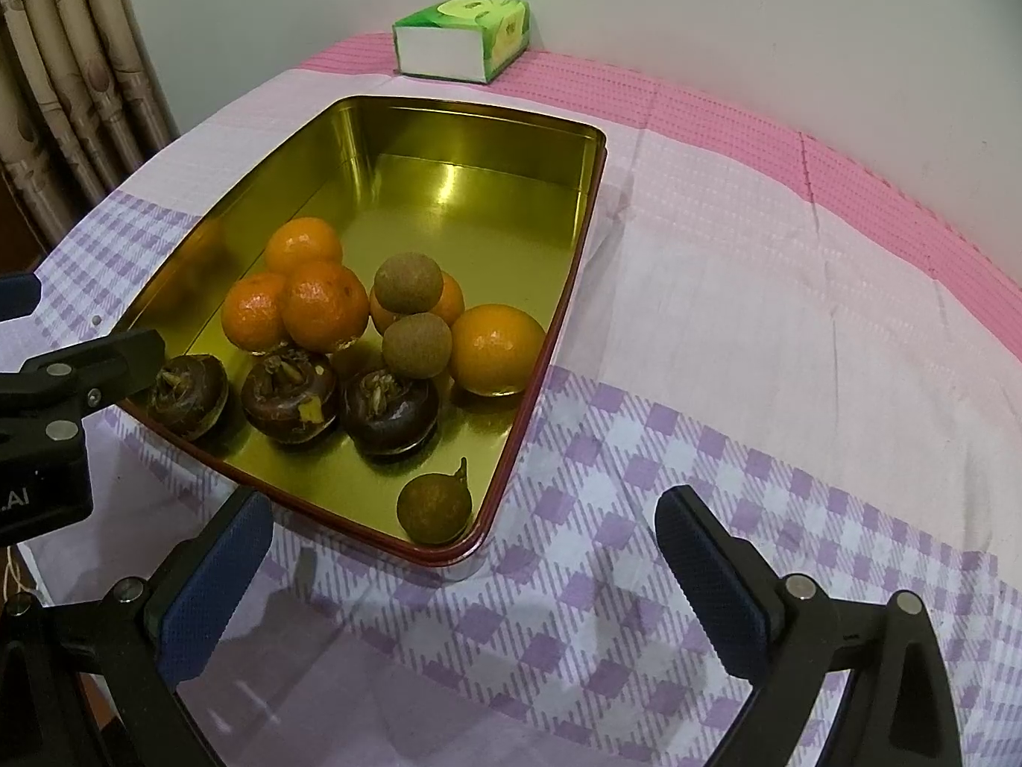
> Would the part of the cloth @ (x=780, y=337) survive a crop that discards the right half of the image?
no
> Suppose the planner flips the frame vertically. Which side, left or right, holds the cloth @ (x=780, y=337)?
right
